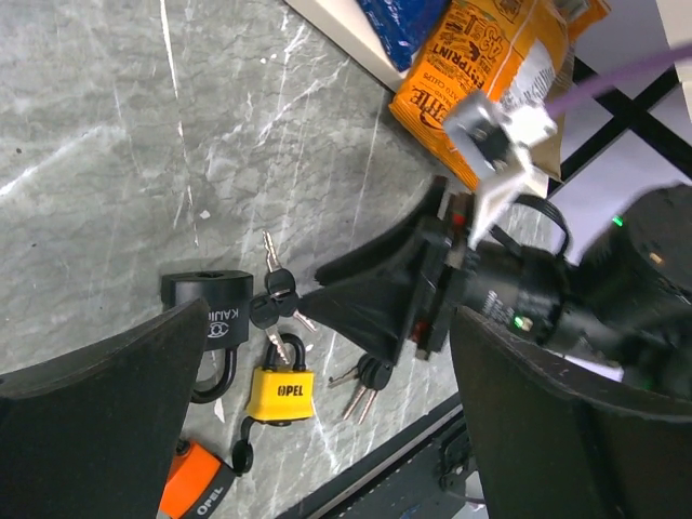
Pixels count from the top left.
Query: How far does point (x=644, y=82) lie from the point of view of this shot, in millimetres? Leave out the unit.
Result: 541
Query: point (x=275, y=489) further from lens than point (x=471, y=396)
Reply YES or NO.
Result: YES
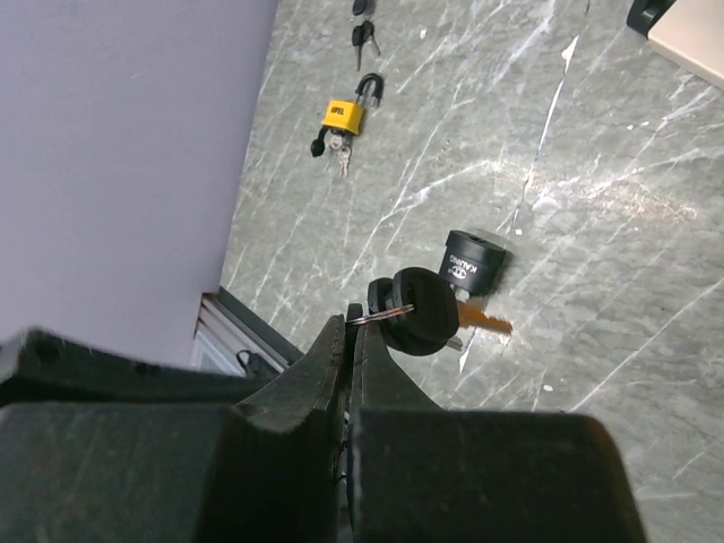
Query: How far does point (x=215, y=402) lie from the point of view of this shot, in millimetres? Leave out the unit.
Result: 169
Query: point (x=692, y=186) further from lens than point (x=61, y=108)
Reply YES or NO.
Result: NO
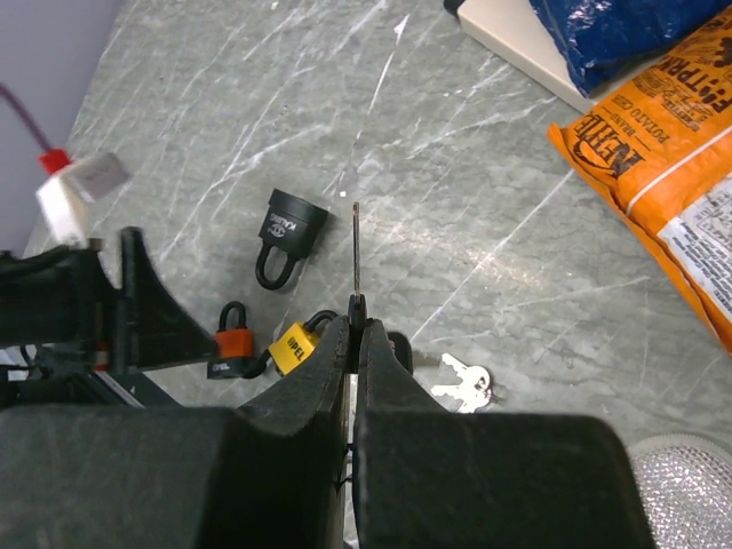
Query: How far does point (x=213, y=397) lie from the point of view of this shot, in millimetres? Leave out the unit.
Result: 437
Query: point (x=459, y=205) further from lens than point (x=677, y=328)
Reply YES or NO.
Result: YES
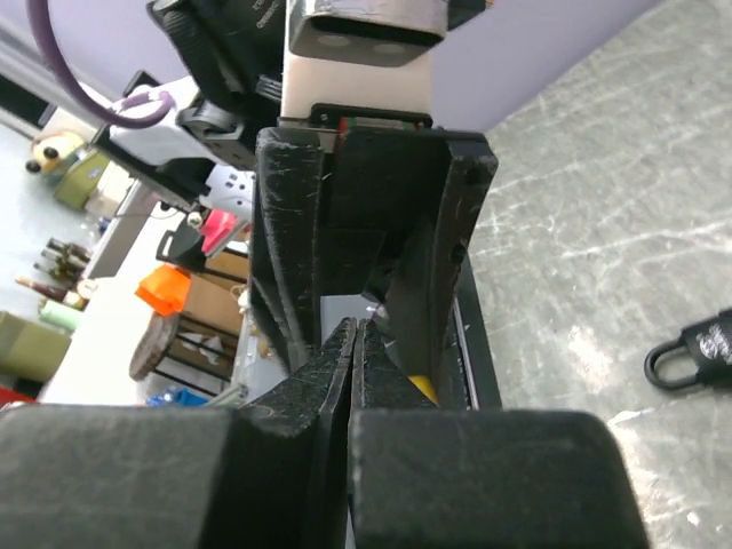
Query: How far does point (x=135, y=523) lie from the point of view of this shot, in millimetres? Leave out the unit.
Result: 29
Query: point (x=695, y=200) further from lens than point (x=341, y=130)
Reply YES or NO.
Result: YES
